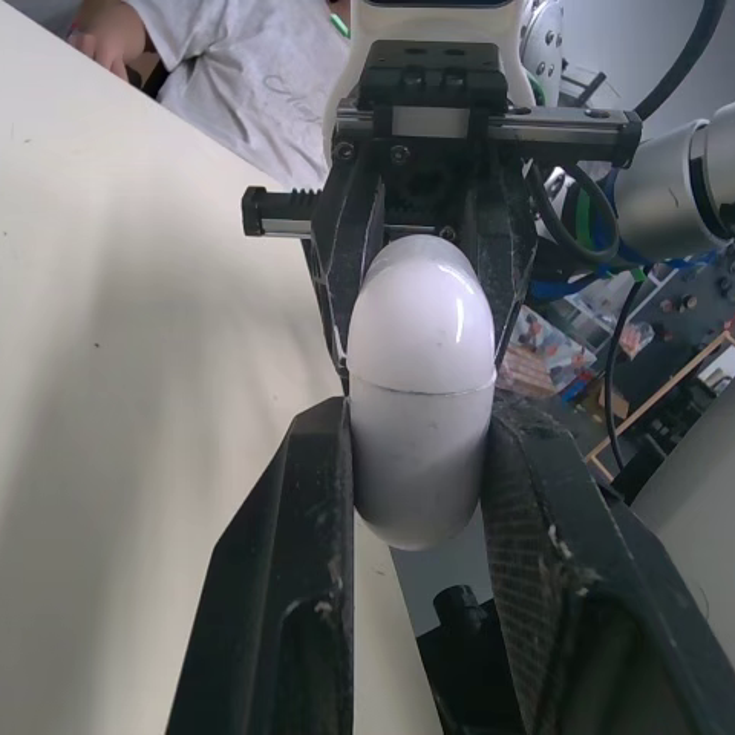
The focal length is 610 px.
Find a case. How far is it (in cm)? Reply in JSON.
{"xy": [421, 401], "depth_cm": 8.1}
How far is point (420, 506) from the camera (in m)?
0.08
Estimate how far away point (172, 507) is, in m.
0.21
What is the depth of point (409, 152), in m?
0.15
